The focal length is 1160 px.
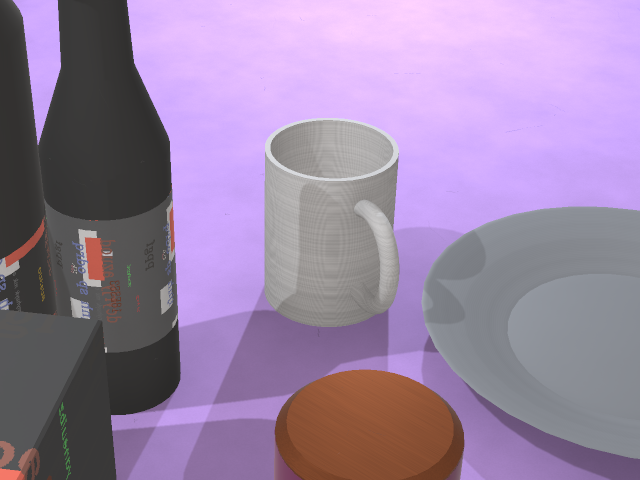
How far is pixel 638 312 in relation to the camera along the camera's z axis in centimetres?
66.2

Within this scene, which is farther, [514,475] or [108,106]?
[514,475]

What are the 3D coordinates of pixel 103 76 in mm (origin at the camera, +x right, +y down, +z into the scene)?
(-93, -70, 498)

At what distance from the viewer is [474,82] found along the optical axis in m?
0.930

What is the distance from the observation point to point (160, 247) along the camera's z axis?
545 mm

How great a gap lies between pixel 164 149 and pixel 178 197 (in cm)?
23.9

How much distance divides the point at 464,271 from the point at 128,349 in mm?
211

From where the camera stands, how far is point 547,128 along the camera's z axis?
0.865m

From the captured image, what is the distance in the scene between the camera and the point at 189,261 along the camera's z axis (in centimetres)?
70.1

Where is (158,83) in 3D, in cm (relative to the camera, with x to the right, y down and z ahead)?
(-12.7, -12.3, 91.2)

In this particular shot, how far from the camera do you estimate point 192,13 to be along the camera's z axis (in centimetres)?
103.8

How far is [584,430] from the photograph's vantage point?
559mm

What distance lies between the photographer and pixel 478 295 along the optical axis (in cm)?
66.0

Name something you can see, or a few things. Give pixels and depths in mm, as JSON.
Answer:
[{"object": "mug", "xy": [330, 221], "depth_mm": 612}]

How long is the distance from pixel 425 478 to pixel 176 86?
0.583 meters

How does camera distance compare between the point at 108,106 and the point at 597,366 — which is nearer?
the point at 108,106

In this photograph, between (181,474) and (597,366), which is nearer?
(181,474)

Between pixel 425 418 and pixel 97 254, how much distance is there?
0.196 m
